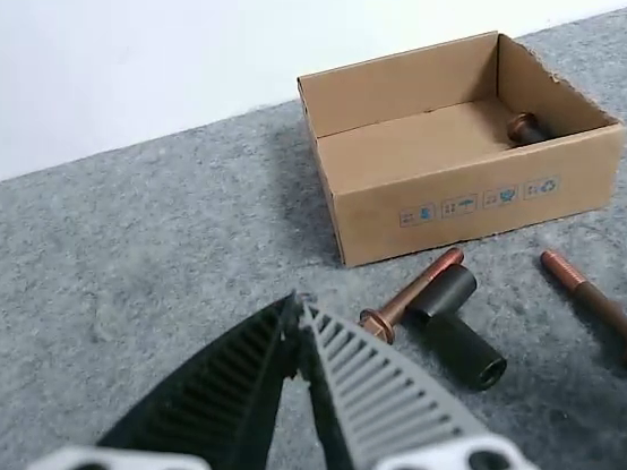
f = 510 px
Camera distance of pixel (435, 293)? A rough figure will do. 24 centimetres.
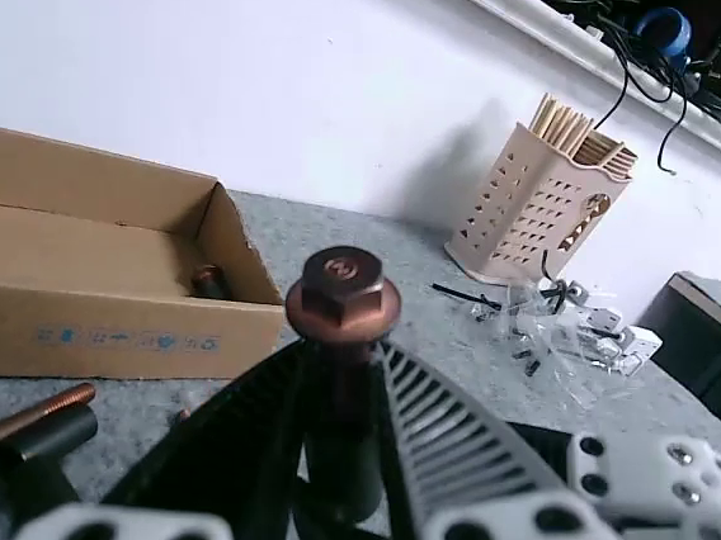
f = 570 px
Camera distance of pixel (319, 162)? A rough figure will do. 56 centimetres.
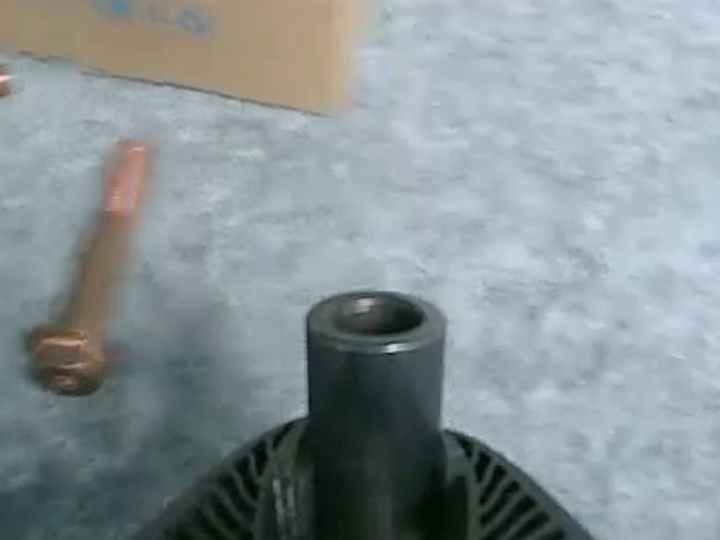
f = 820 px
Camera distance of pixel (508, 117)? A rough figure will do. 25 centimetres.
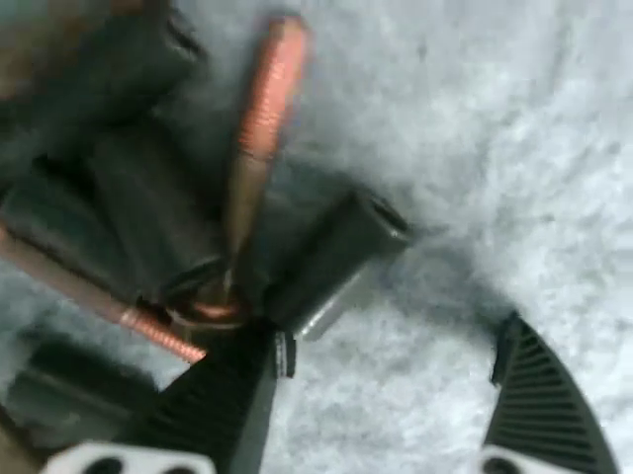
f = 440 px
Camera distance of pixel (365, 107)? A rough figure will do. 10 centimetres.
